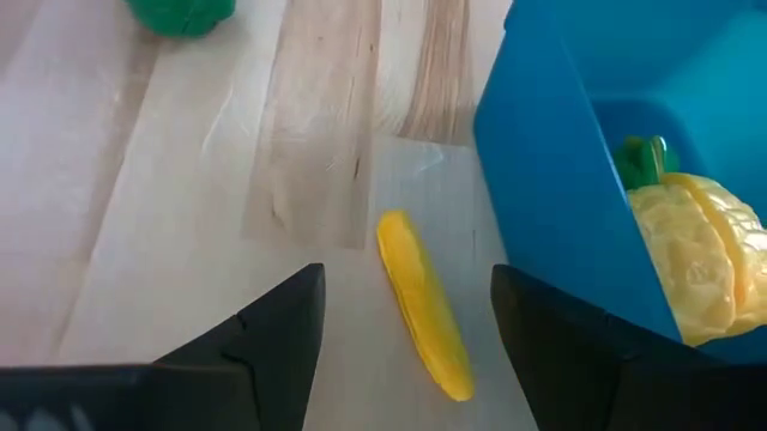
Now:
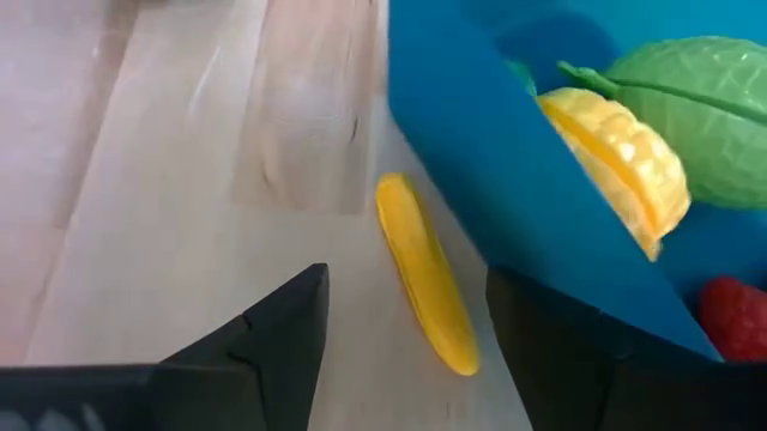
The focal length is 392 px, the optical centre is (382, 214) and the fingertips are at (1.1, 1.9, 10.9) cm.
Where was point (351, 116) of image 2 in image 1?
[353, 156]
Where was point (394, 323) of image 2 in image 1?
[393, 353]
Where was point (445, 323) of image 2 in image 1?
[442, 353]
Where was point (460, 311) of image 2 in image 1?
[457, 343]
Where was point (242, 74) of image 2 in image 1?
[253, 117]
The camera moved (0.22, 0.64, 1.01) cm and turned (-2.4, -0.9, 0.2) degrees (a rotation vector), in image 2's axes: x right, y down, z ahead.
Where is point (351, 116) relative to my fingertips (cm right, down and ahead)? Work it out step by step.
Same point in image 1: (353, 156)
Lens distortion: small
Corrected for the turn = (353, 156) rotated by (2.4, 0.9, -0.2) degrees = (359, 139)
Disparity in y = 139 - 116 = 23 px
Pixels from centre = 139 - 214 = -75 px
Depth = (focal length * move down - pixels from centre * move ahead) / disparity = (392 * 0.64 - (-75) * 1.01) / 23 = (250.88 - (-75.75)) / 23 = 326.63 / 23 = 14.2 cm
Right of the camera = (x - centre x) * depth / focal length = (351 - 382) * 14.2 / 392 = -1.1 cm
Down from the camera = (y - centre y) * depth / focal length = (116 - 214) * 14.2 / 392 = -3.5 cm
From the fingertips = (right, down, depth) - fingertips = (-1.1, -3.5, 14.2) - (1.1, 1.9, 10.9) = (-2.2, -5.4, 3.3) cm
Between the fingers? no
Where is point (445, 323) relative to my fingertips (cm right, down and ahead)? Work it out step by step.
Same point in image 1: (442, 353)
Lens distortion: small
Corrected for the turn = (442, 353) rotated by (2.4, 0.9, -0.2) degrees = (448, 335)
Disparity in y = 335 - 323 = 12 px
Pixels from centre = 335 - 214 = 121 px
Depth = (focal length * move down - pixels from centre * move ahead) / disparity = (392 * 0.64 - 121 * 1.01) / 12 = (250.88 - 122.21) / 12 = 128.67 / 12 = 10.7 cm
Right of the camera = (x - centre x) * depth / focal length = (445 - 382) * 10.7 / 392 = 1.7 cm
Down from the camera = (y - centre y) * depth / focal length = (323 - 214) * 10.7 / 392 = 3.0 cm
From the fingertips = (right, down, depth) - fingertips = (1.7, 3.0, 10.7) - (1.1, 1.9, 10.9) = (0.6, 1.1, -0.2) cm
Between the fingers? maybe
